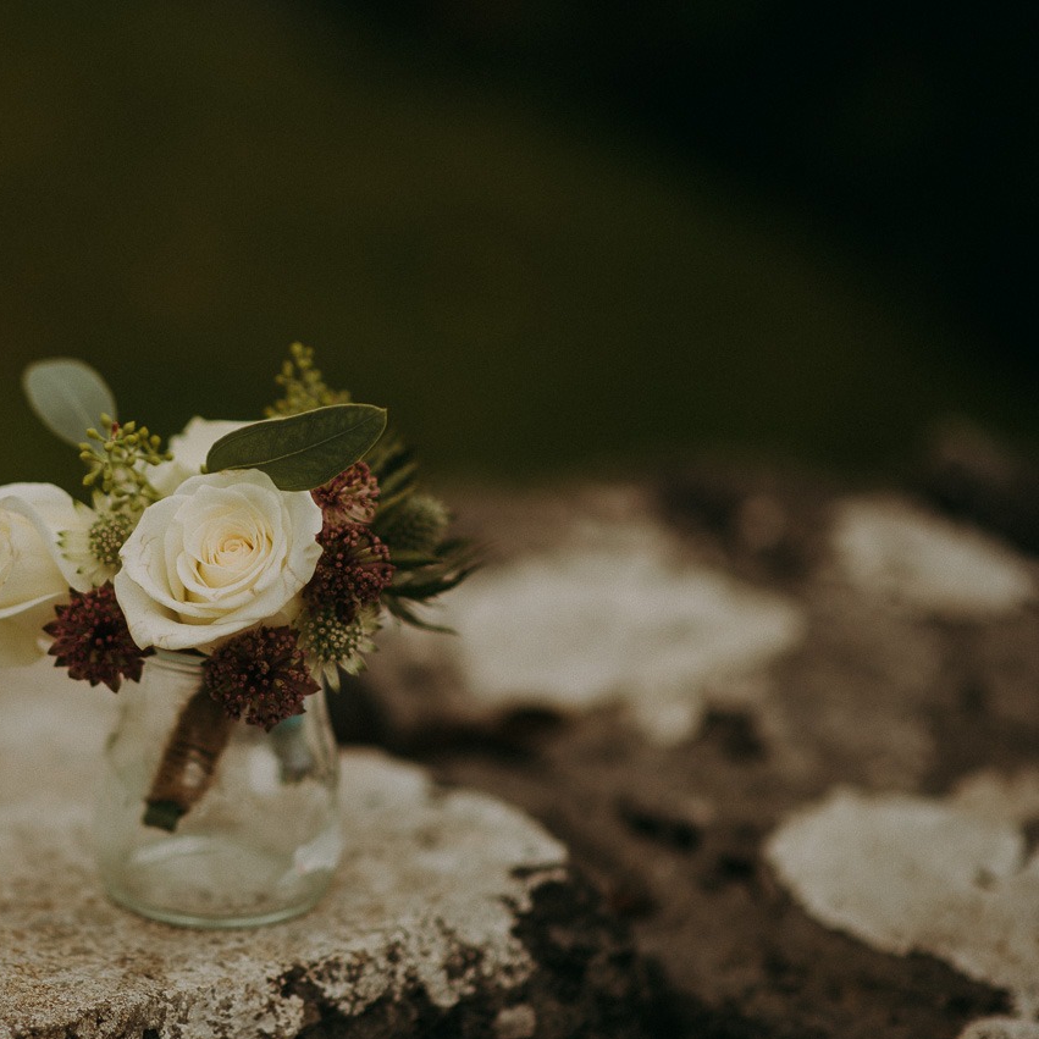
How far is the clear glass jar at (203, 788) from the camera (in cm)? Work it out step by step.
Edges: (196, 655), (198, 927)
True size ~ 7.1 cm
Size in pixels = sqrt((198 - 196)**2 + (927 - 655)**2) = 272 px
Focal length ~ 3000 px
Distance from the camera = focal length * true size / size in pixels = 3000 * 7.1 / 272 = 78.3 cm
